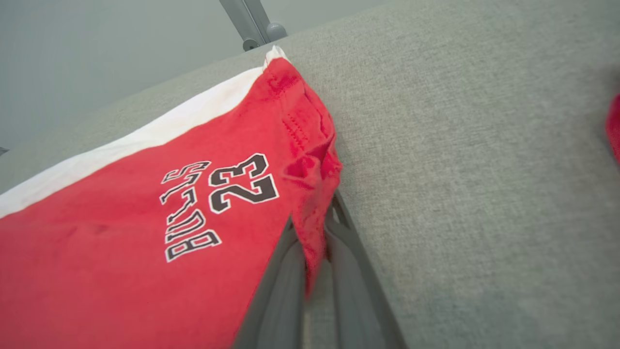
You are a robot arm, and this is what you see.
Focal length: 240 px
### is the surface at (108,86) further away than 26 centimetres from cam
Yes

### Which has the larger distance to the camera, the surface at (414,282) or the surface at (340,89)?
The surface at (340,89)

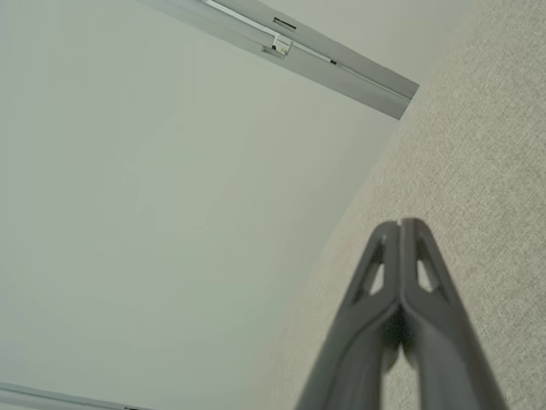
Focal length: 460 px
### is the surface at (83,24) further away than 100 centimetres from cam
No

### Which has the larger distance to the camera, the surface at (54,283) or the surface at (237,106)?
The surface at (54,283)

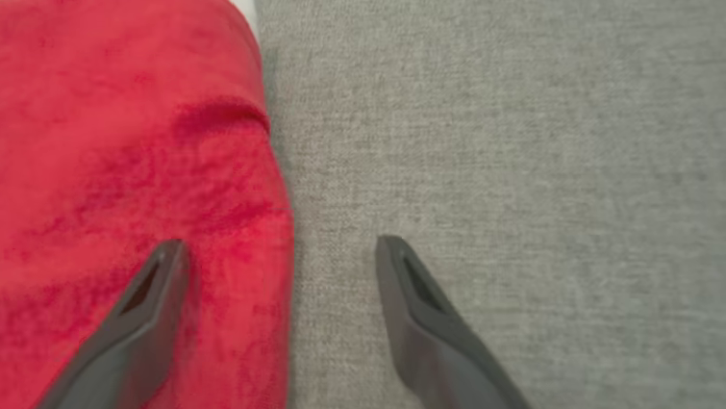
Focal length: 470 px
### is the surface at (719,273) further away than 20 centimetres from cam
No

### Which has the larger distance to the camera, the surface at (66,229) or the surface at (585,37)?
The surface at (585,37)

